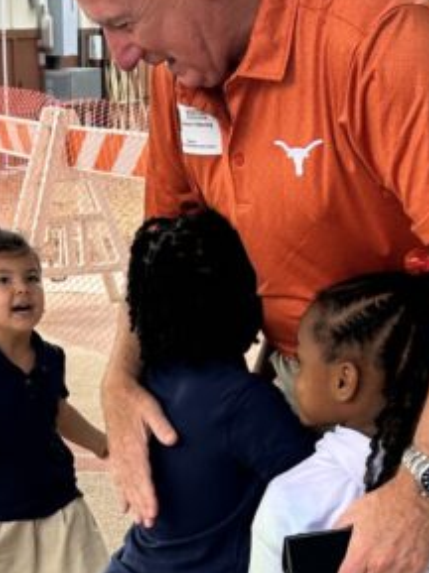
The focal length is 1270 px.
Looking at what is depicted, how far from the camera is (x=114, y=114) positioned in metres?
15.3

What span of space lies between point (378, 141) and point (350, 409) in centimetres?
41

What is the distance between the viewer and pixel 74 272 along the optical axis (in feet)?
25.8

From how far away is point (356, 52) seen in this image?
6.45 feet

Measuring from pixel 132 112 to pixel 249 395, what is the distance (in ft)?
44.9

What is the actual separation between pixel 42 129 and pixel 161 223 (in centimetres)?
577

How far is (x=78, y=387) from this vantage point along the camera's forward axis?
6.40 m

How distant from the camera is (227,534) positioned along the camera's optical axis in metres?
2.21

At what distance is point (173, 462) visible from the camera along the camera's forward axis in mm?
2185

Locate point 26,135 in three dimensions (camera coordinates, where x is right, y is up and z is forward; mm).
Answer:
(-1180, 937, 8204)

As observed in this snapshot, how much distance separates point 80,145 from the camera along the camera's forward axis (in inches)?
309

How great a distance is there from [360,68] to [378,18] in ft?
0.26

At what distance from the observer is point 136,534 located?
7.61 feet

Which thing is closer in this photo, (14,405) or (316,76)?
(316,76)

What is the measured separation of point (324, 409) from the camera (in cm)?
196

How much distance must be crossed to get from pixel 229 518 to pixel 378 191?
2.05ft

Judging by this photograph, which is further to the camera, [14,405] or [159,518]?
[14,405]

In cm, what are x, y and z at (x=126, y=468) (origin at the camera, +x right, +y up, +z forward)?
(-16, -32, 222)

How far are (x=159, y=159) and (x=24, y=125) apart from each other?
19.0 feet

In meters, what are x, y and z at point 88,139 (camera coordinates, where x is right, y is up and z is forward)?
(-0.75, 0.86, 7.72)
